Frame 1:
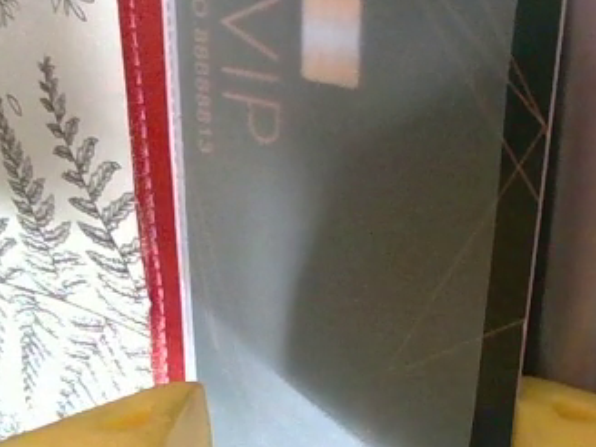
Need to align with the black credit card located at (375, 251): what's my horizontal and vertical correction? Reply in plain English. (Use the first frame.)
Shift 0.003 metres to the right and 0.018 metres up.
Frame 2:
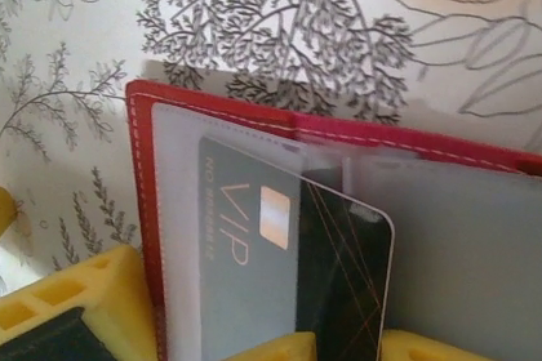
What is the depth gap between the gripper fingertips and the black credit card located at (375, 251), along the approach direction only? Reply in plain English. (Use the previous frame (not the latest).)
0.010 metres along the approach axis.
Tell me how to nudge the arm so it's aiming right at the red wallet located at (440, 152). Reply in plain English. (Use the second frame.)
Approximately 0.016 metres to the right and 0.037 metres up.
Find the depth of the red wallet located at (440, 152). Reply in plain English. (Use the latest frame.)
I'd estimate 0.085 metres.
